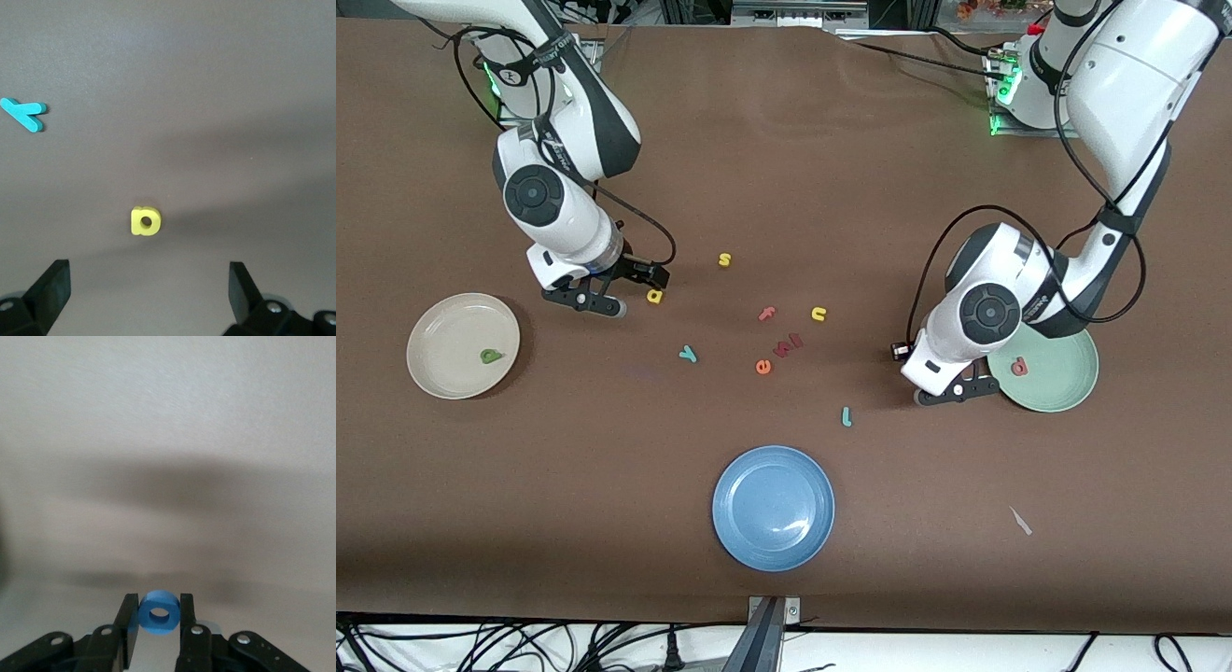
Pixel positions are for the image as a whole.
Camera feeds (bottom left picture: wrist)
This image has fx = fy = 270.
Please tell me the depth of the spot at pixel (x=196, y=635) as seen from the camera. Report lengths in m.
0.113 m
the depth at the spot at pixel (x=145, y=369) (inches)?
6.4 in
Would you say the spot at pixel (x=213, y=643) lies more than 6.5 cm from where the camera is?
yes
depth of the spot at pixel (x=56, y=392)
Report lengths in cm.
16.9 cm
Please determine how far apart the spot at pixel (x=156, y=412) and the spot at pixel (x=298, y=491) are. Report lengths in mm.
107 mm
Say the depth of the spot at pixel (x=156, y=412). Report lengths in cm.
17.0 cm
